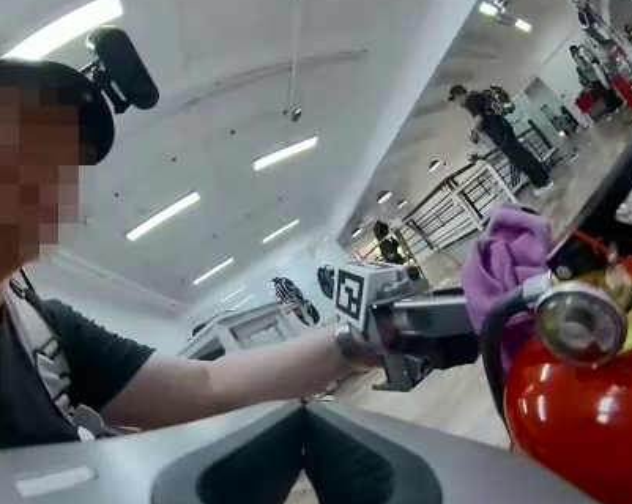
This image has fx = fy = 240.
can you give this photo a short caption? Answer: tilted gripper view of a busy workshop
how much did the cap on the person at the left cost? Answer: can't tell from the photo
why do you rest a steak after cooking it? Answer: so it keeps its juices when cut
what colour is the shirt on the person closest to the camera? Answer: it's mostly black or dark, with a lighter design on the front.
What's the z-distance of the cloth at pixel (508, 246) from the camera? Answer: 0.15 m
